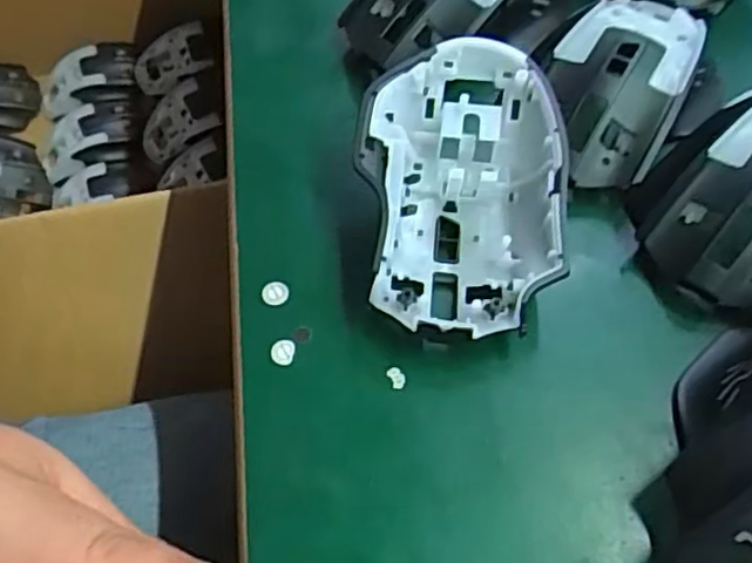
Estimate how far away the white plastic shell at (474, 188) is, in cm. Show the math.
Endpoints: (472, 36), (472, 339)
Physical size ~ 11.5 cm
Size in the image = 339 - 36 = 303 px
Focal length ~ 750 px
Distance = focal length * physical size / size in the image = 750 * 11.5 / 303 = 28.5 cm
